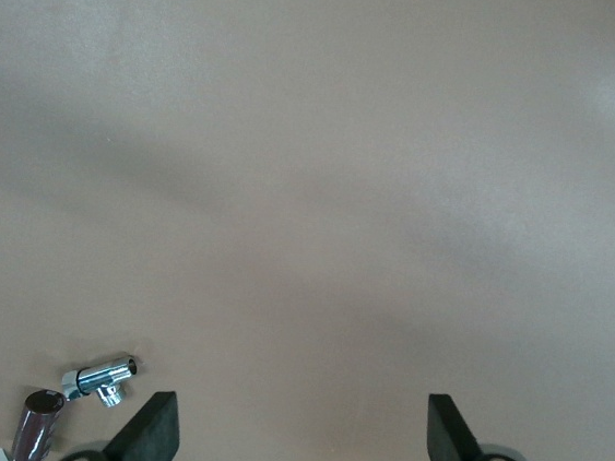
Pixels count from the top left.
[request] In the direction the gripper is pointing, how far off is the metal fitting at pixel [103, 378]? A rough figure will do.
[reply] It's 8 inches.
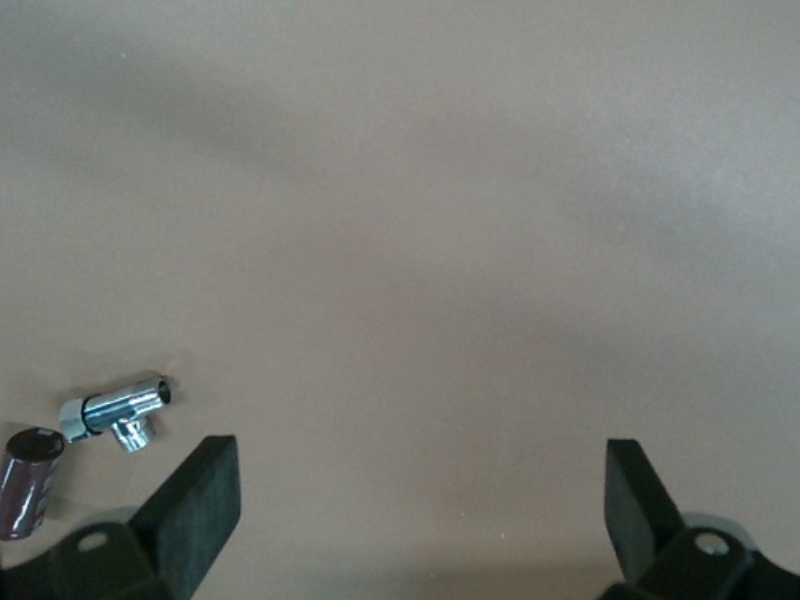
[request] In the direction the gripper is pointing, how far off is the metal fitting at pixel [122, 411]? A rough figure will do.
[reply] It's 8 inches.
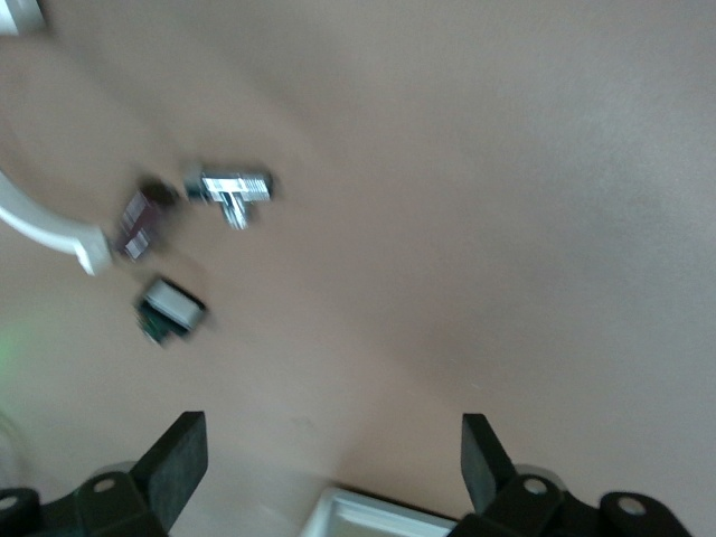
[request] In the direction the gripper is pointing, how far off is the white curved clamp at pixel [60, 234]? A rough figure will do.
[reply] It's 7 inches.
